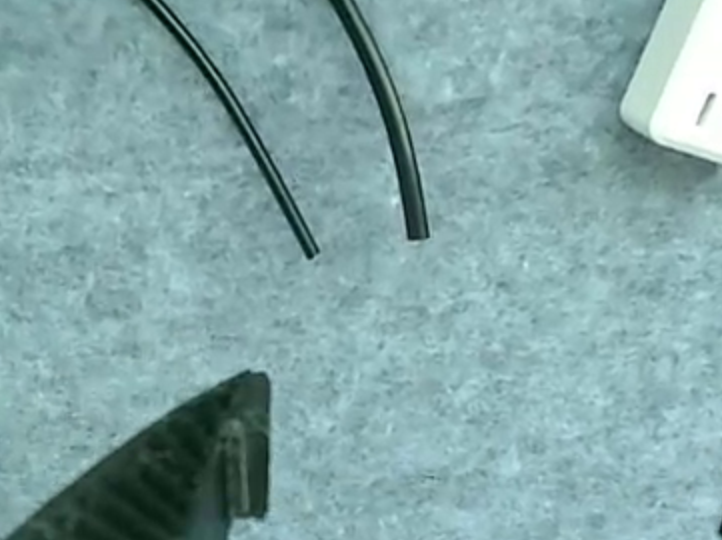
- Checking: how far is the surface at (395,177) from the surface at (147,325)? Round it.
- Around 0.07 meters.
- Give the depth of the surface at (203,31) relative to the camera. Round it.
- Around 0.19 meters.
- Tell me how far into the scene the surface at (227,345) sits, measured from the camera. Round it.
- Around 0.22 meters.
